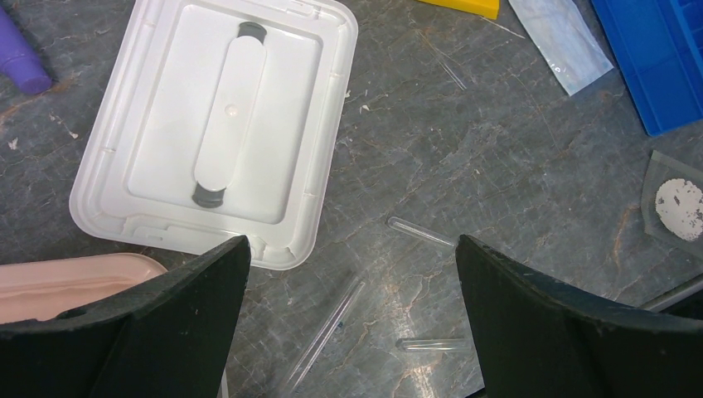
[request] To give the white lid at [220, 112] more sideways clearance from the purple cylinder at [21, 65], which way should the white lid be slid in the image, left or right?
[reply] right
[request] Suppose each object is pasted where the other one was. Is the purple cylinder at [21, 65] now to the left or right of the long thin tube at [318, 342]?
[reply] right
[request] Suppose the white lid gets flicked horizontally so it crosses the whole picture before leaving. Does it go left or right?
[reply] right
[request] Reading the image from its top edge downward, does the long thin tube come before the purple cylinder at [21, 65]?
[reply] no
